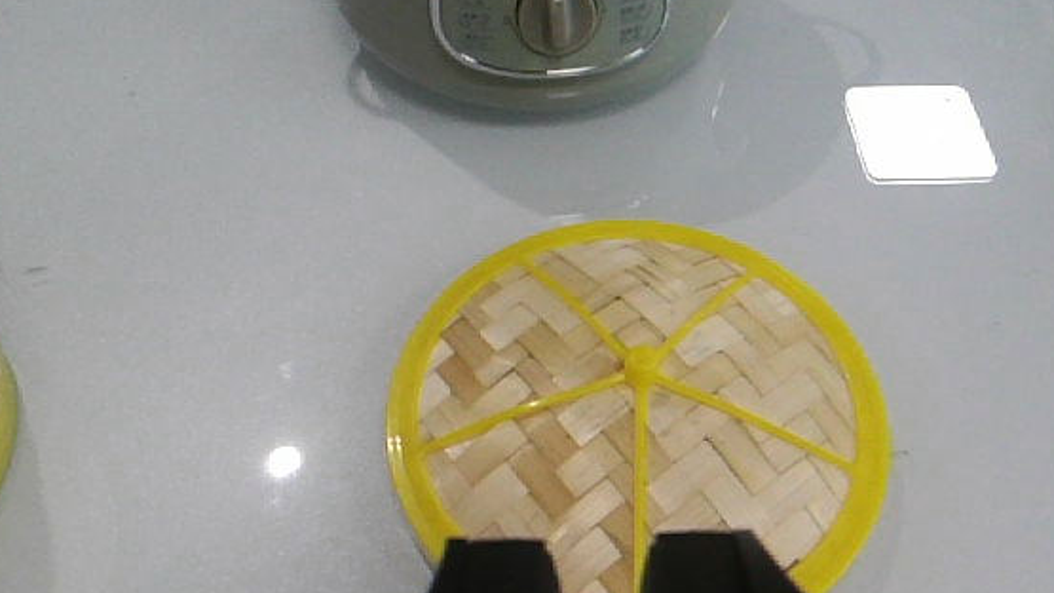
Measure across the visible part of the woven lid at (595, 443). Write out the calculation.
Real size ≈ 21.5 cm
Opposite edges: (408, 510), (859, 350)
Size in the image = √((859 - 408)² + (510 - 350)²) = 479 px
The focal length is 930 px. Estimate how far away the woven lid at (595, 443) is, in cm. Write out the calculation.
Depth = focal length × real size / size in the image = 930 × 21.5 / 479 = 41.7 cm
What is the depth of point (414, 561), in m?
0.387
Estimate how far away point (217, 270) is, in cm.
47.2
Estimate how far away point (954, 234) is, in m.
0.505
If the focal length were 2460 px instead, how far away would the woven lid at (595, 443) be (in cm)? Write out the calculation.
Depth = focal length × real size / size in the image = 2460 × 21.5 / 479 = 110.4 cm
